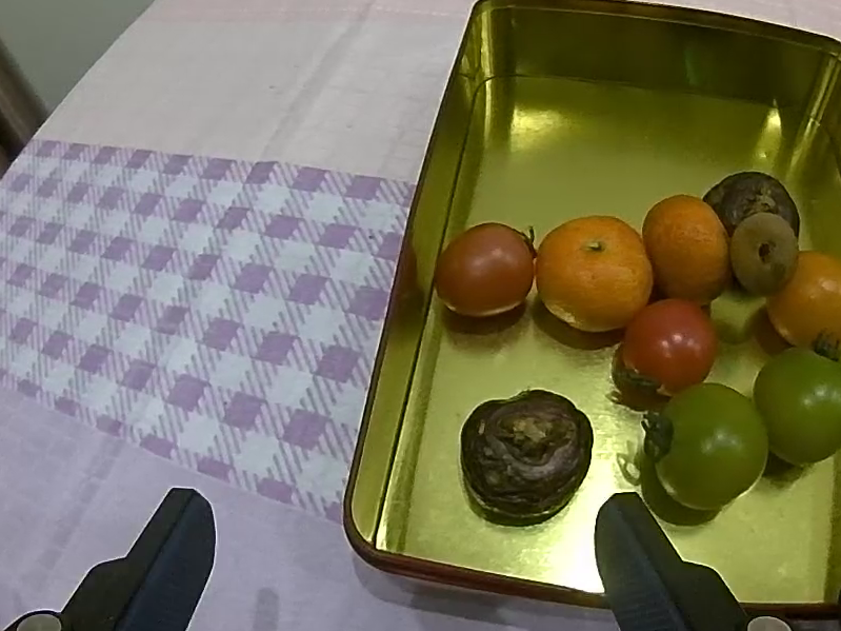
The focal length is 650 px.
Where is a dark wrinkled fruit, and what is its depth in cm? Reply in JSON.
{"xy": [523, 447], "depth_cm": 17.5}
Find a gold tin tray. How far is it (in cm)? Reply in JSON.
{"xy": [576, 104], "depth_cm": 27.2}
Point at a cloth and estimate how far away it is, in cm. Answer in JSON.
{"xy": [161, 309], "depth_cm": 25.0}
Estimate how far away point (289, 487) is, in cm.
20.4
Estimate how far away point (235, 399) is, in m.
0.224
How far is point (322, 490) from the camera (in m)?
0.203
